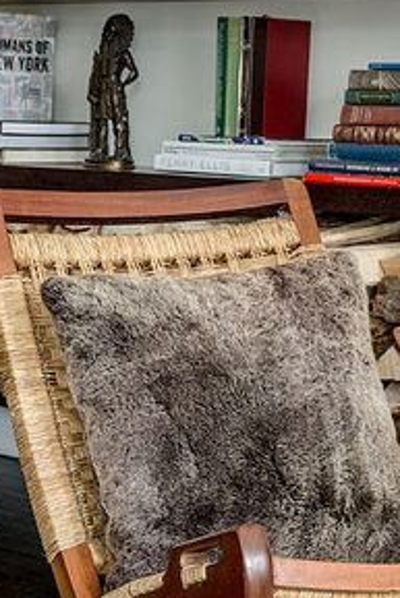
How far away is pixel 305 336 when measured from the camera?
7.89 feet

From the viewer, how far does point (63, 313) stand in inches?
89.1

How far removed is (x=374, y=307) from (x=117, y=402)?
1317 millimetres

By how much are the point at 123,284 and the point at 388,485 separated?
1.38 feet

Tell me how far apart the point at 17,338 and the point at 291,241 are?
1.70ft

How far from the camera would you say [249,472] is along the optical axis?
7.45 feet

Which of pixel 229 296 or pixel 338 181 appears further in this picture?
pixel 338 181

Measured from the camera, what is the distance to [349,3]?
3895 millimetres

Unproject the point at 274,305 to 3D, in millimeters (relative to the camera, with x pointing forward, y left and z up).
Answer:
(2424, -96, -8)

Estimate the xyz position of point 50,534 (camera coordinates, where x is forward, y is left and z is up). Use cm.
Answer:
(226, 18, -28)

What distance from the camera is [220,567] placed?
1899 mm

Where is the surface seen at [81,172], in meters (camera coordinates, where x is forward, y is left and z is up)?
(3.98, 0.25, 0.27)

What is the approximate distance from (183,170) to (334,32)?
0.45 metres

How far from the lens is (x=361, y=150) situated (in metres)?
3.49

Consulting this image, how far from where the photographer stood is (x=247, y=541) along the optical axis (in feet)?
6.13

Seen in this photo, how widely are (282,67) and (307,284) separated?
149cm

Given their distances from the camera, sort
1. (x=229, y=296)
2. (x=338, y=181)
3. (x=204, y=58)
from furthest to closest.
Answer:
1. (x=204, y=58)
2. (x=338, y=181)
3. (x=229, y=296)

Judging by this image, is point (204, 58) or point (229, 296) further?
point (204, 58)

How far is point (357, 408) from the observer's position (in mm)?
2394

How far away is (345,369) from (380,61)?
5.09 feet

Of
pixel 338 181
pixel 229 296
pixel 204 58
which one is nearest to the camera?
pixel 229 296

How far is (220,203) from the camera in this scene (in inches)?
103

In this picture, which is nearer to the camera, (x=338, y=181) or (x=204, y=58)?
(x=338, y=181)
